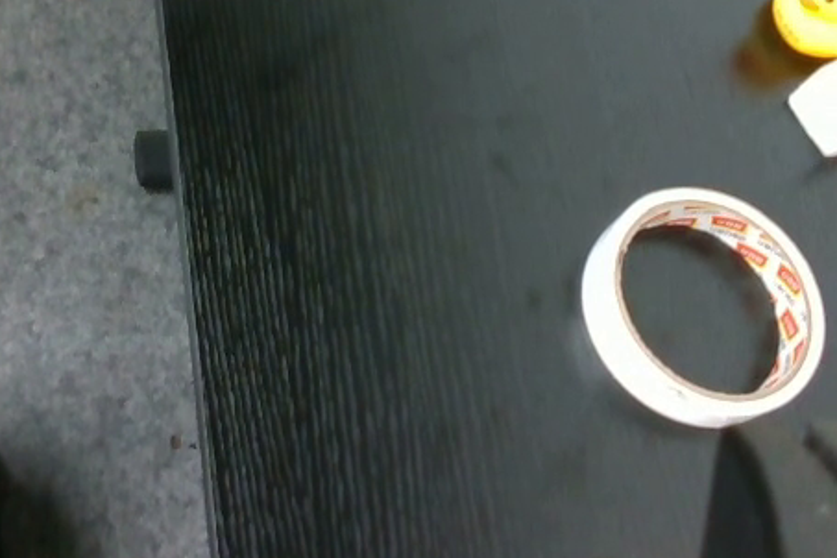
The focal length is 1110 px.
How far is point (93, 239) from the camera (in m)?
1.097
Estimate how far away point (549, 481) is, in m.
0.402
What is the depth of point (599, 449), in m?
0.411
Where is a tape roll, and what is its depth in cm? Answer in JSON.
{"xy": [703, 307], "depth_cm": 44.9}
